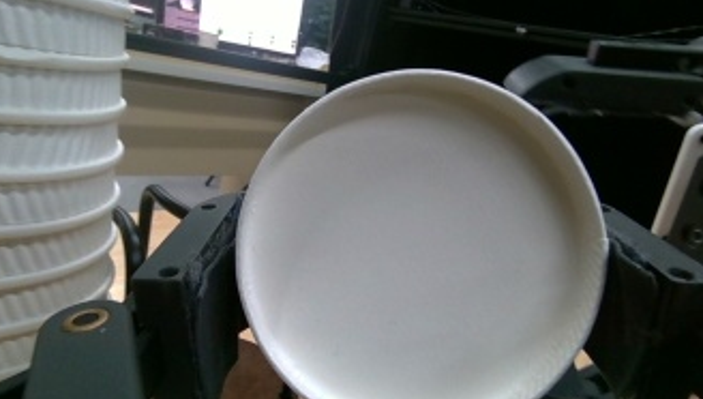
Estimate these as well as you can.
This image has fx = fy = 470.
What depth does the camera see the surface at (401,142) at (cm)? Format: JSON
Answer:
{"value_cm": 8.8}
what depth is the surface at (629,275) at
In cm, please. Format: JSON
Answer:
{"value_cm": 7.6}
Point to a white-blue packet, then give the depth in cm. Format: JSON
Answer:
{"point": null, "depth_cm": null}
Depth estimate for the single paper cup @ (423,252), please. In cm, please. Format: JSON
Answer:
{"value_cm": 8.7}
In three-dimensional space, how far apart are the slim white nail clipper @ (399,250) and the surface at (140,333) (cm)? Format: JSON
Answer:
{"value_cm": null}
